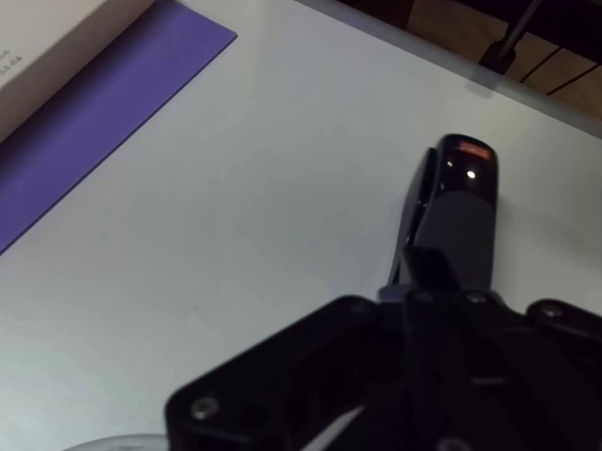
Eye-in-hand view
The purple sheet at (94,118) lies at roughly 25.3 cm from the camera.
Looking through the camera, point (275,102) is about 27.6 cm away.
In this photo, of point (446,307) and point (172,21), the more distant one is point (172,21).
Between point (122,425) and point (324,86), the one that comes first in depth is point (122,425).
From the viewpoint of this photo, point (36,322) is 19.8 cm away.
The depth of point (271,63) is 29.1 cm.
